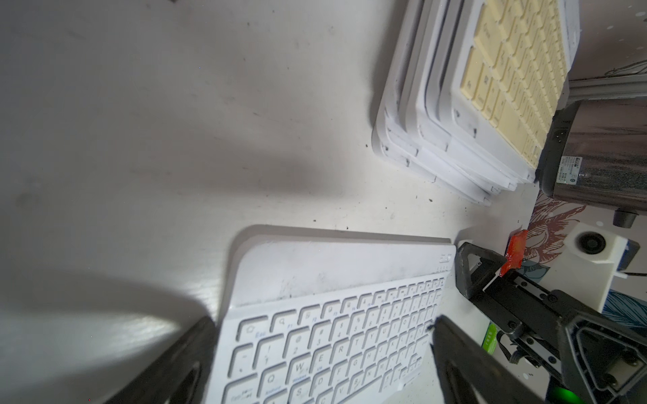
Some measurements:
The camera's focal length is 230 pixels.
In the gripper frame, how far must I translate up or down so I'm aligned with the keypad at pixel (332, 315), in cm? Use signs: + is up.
-3.3
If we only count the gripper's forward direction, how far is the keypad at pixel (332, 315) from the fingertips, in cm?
2.9
